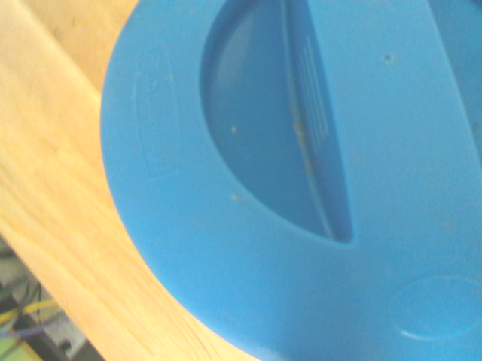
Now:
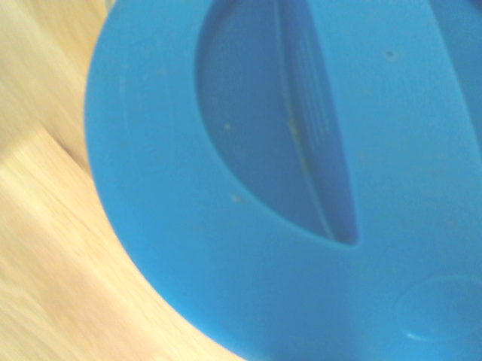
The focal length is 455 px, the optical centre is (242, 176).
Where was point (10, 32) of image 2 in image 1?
out of view
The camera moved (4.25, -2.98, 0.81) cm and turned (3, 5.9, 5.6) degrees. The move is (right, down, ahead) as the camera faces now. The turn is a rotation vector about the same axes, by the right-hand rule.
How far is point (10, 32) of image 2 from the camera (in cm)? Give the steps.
Match in image 1: out of view, so can't triangulate
Depth ≈ 36.3 cm
